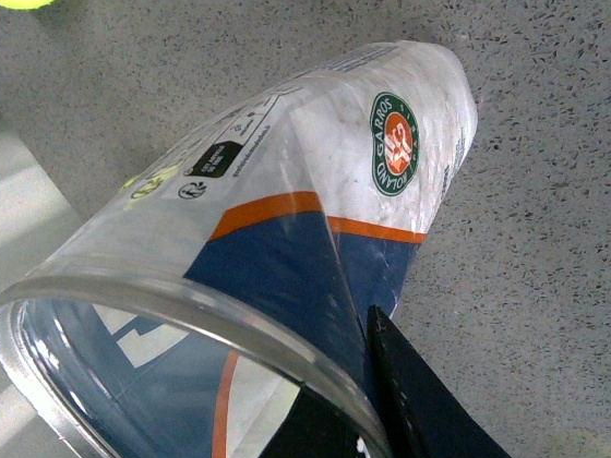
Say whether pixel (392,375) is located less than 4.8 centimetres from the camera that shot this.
nope

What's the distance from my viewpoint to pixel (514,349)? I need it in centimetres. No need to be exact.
28 centimetres

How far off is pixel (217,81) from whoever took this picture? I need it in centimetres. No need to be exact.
29 centimetres

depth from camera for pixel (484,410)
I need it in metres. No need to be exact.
0.32 metres

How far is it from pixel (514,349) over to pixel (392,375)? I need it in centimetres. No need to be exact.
25 centimetres

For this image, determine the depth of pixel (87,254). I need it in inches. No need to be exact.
3 inches

